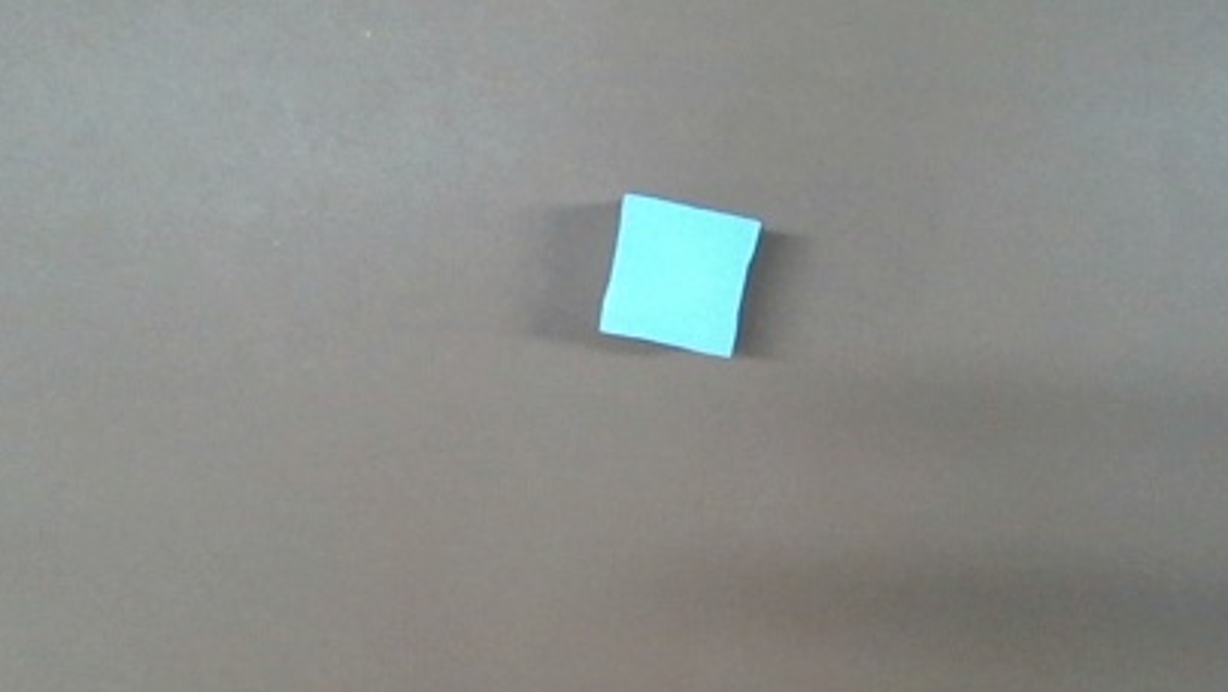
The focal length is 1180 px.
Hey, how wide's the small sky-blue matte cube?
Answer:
It's about 2.3 inches across.
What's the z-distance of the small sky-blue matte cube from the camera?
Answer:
Estimated at 20.0 inches.
